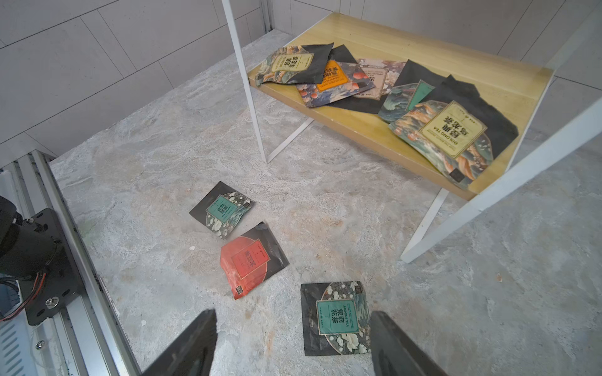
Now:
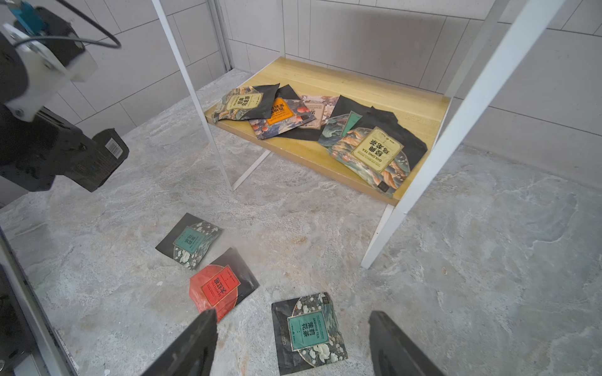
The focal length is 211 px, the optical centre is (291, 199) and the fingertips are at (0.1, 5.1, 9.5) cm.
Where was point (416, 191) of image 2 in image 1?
[506, 186]
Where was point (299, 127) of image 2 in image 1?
[354, 95]
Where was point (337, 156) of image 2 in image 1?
[401, 134]
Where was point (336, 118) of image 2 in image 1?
[402, 88]
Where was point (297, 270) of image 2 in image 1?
[329, 254]
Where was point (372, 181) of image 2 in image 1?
[444, 167]
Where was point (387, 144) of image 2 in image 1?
[465, 123]
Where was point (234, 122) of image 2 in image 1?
[279, 86]
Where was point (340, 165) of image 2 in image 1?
[404, 144]
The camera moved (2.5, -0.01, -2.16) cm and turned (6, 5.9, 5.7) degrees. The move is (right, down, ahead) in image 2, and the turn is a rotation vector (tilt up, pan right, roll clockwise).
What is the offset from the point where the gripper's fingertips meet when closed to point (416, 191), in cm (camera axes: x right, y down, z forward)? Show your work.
Same point in image 1: (506, 186)
Lens distortion: small
Without the rotation = (506, 186) rotated by (-6, -5.9, -5.7) degrees = (464, 190)
Disparity in x = 464 - 416 = 48 px
Pixels from centre = 464 - 291 = 173 px
Depth = (focal length × move right - pixels from centre × move ahead) / disparity = (211 × 2.5 - 173 × (-2.16)) / 48 = (527.5 - (-373.68)) / 48 = 901.18 / 48 = 18.8 cm
Right of the camera = (x - centre x) × depth / focal length = (416 - 291) × 18.8 / 211 = 11.1 cm
Down from the camera = (y - centre y) × depth / focal length = (191 - 199) × 18.8 / 211 = -0.7 cm
From the fingertips = (right, down, depth) - fingertips = (11.1, -0.7, 18.8) - (0.1, 5.1, 9.5) = (11.0, -5.8, 9.3) cm
Would the fingertips close on that exact spot? no
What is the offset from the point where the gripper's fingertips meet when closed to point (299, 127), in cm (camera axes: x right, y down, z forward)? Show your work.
Same point in image 1: (354, 95)
Lens distortion: small
Without the rotation = (354, 95) rotated by (-6, -5.9, -5.7) degrees = (320, 119)
Disparity in x = 320 - 299 = 21 px
Pixels from centre = 320 - 291 = 29 px
Depth = (focal length × move right - pixels from centre × move ahead) / disparity = (211 × 2.5 - 29 × (-2.16)) / 21 = (527.5 - (-62.64)) / 21 = 590.14 / 21 = 28.1 cm
Right of the camera ≈ 1.0 cm
Down from the camera ≈ -9.0 cm
From the fingertips = (right, down, depth) - fingertips = (1.0, -9.0, 28.1) - (0.1, 5.1, 9.5) = (0.9, -14.1, 18.6) cm
Would the fingertips close on that exact spot? no
